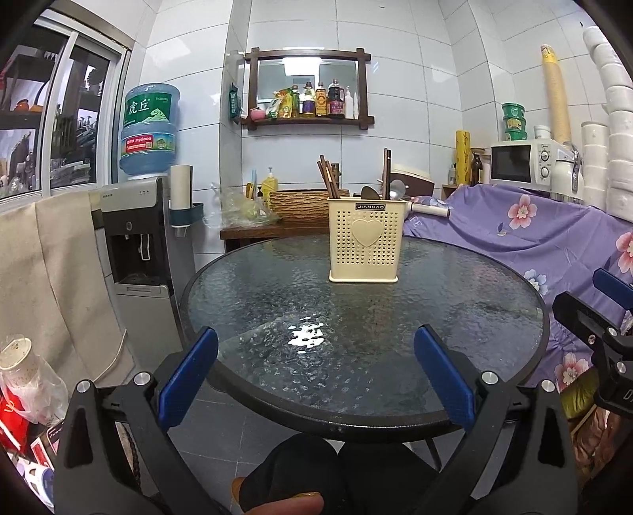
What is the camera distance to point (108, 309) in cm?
73.9

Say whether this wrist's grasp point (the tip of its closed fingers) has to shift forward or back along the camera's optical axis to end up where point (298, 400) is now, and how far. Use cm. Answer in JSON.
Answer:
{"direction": "forward", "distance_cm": 6.6}

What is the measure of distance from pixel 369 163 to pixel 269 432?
1.474 metres

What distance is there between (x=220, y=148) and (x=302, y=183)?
56.1 cm

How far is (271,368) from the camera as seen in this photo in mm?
238

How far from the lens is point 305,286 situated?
17.65 inches

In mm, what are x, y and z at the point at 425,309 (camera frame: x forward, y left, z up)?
(349, -172, -83)

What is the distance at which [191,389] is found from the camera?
77 mm

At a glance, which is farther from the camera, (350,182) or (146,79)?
(350,182)

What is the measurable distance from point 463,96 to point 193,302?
1911 mm

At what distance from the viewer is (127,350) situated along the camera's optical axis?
0.825 meters

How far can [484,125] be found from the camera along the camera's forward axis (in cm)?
108.1

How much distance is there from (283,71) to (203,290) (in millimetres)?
1402

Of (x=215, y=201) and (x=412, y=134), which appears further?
(x=412, y=134)

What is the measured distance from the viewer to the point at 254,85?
1156mm

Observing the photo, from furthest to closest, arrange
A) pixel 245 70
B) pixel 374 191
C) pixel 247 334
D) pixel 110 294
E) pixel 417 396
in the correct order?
1. pixel 245 70
2. pixel 110 294
3. pixel 374 191
4. pixel 247 334
5. pixel 417 396

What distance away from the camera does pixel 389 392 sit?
0.200 meters

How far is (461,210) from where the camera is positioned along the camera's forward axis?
103.8 centimetres

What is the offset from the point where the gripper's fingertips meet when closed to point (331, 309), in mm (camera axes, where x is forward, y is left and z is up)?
(234, -24, -45)

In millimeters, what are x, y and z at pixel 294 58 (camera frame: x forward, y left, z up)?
(1129, 131, 1213)

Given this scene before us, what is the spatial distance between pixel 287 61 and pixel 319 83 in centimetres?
26.4

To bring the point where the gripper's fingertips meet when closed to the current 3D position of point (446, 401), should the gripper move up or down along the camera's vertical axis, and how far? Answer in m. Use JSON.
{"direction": "down", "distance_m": 0.021}

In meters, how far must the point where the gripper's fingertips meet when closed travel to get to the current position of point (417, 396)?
0.150

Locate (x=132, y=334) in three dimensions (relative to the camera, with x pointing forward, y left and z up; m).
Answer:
(0.842, 0.841, -0.360)

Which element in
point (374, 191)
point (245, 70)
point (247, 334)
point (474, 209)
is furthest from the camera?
point (245, 70)

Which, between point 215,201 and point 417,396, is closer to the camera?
point 417,396

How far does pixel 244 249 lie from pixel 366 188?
399 mm
